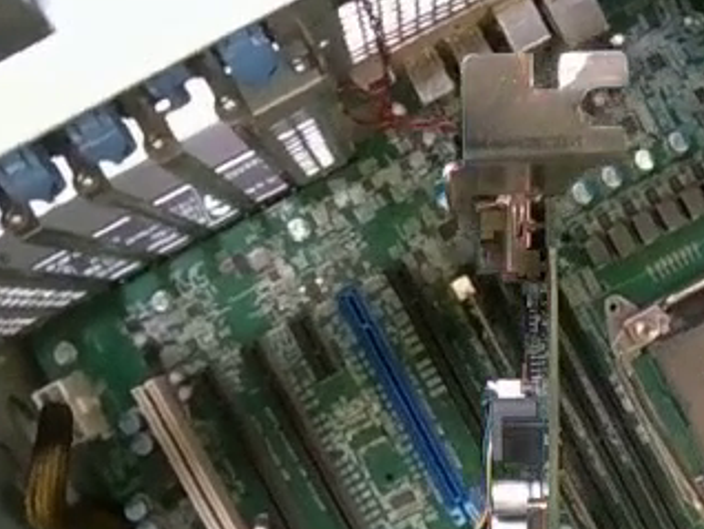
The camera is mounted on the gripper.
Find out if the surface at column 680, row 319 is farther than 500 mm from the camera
No.

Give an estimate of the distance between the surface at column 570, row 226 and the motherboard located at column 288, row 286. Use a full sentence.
Taking depth into account, the surface at column 570, row 226 and the motherboard located at column 288, row 286 are 109 mm apart.

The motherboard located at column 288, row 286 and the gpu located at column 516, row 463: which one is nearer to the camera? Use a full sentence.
Of the motherboard located at column 288, row 286 and the gpu located at column 516, row 463, the shallower in depth is the gpu.

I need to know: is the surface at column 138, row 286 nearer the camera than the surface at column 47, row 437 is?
No.

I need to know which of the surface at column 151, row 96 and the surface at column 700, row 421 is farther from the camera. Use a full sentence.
Measured from the camera, the farther of the surface at column 151, row 96 and the surface at column 700, row 421 is the surface at column 700, row 421.

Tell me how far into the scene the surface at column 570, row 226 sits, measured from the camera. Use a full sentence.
The distance between the camera and the surface at column 570, row 226 comes out to 327 mm.

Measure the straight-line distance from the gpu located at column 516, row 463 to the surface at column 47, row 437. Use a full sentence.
From the gpu located at column 516, row 463 to the surface at column 47, row 437 it is 184 mm.

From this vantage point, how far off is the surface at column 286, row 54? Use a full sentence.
The surface at column 286, row 54 is at a depth of 227 mm.

